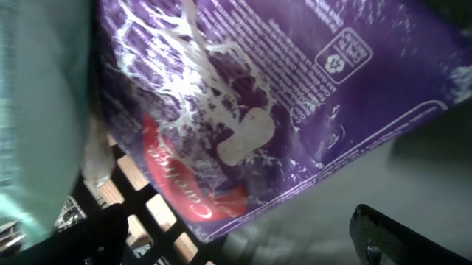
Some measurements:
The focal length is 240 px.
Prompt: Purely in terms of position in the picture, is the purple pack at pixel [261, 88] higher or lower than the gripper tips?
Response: higher

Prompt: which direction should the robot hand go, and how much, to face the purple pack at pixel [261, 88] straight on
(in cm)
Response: right by 0.8 centimetres, then up by 5.3 centimetres

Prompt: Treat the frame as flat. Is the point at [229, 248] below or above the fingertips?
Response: below

